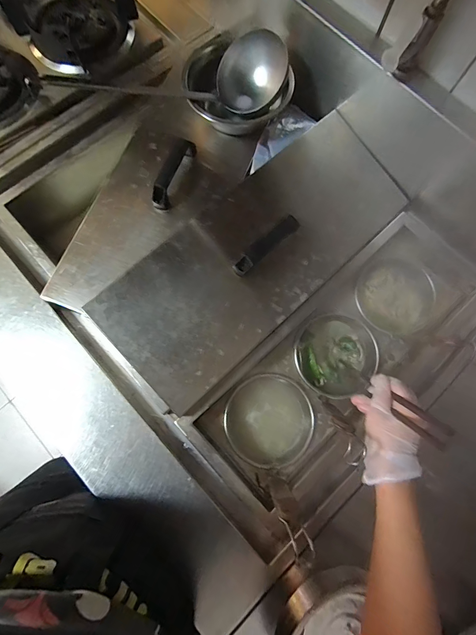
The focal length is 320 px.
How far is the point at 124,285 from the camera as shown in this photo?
498 mm

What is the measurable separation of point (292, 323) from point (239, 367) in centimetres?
12.1

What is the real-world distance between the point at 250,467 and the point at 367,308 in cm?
37.6

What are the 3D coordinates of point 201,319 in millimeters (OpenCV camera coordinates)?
(-59, 4, 512)

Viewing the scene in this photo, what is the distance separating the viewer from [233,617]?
1.468ft

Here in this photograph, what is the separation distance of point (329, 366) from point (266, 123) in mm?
475

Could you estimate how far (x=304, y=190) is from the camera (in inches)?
21.83

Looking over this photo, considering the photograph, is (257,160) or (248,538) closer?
(248,538)

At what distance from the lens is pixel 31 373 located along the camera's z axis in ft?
1.715

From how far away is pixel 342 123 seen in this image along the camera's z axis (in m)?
0.592

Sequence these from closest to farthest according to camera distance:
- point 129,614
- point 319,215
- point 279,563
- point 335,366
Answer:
1. point 129,614
2. point 279,563
3. point 319,215
4. point 335,366

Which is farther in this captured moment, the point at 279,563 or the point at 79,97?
the point at 79,97

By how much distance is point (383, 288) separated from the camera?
66.2 centimetres

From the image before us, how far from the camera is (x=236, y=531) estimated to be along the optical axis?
18.93 inches

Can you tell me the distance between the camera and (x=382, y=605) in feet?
1.005

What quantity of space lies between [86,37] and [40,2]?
0.400ft

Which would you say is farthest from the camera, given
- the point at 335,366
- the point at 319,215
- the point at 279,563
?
the point at 335,366

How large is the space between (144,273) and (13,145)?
39.9 cm

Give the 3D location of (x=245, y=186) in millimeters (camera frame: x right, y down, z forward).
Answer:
(13, -228, 551)

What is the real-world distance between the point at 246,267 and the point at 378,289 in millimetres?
315

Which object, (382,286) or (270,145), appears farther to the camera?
(382,286)

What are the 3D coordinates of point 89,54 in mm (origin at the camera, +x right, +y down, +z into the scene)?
(-298, -529, 638)

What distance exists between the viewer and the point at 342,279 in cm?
58.3
